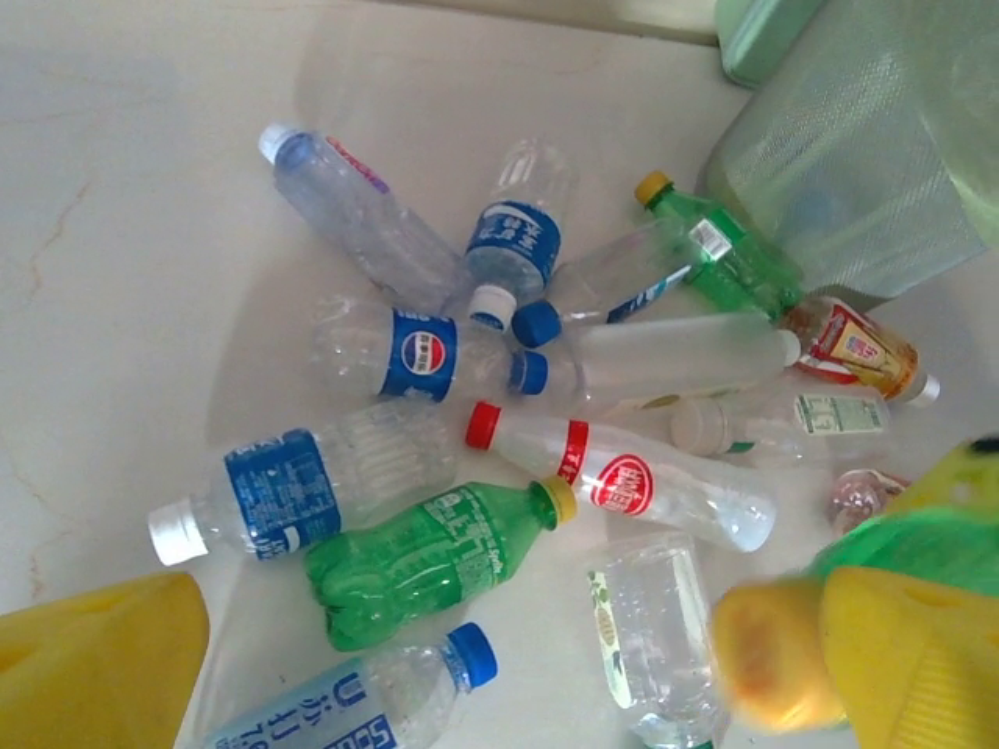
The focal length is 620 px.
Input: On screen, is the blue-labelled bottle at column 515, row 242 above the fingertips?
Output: yes
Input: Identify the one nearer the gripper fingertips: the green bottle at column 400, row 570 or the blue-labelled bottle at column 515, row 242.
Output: green bottle
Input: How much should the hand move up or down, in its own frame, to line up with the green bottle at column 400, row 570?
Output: down by 15.9 cm
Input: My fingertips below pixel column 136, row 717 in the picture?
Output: no
